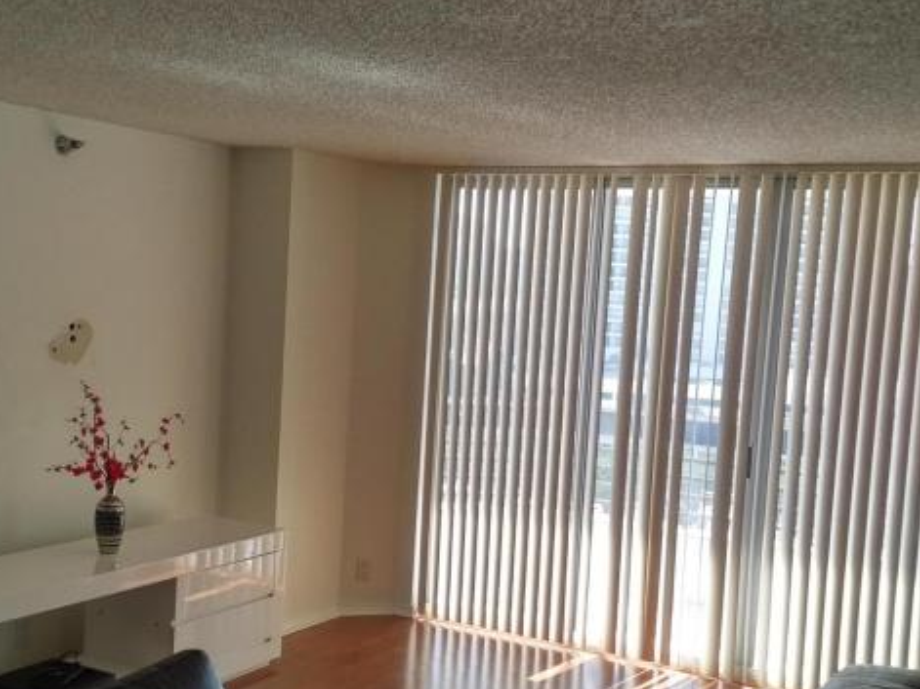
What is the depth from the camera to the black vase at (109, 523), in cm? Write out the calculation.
Edge pixels: (109, 491), (109, 555)
Actual size across the view ≈ 27.4 cm
Size in the image = 555 − 491 = 64 px
Focal length ≈ 1170 px
Depth = focal length × actual size / size in the image = 1170 × 27.4 / 64 = 500.9 cm
